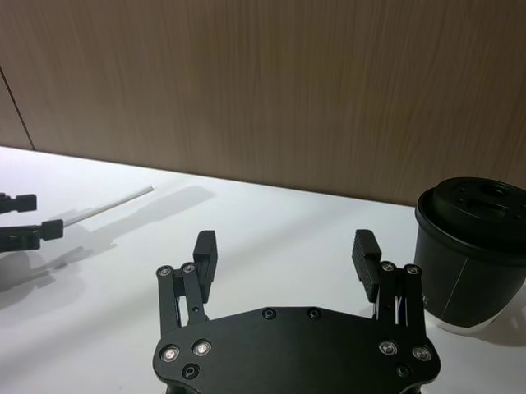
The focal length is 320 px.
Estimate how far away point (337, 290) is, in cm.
30.7
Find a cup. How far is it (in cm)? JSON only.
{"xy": [476, 247], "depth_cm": 19.9}
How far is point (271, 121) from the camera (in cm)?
41.6
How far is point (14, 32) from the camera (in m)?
0.487
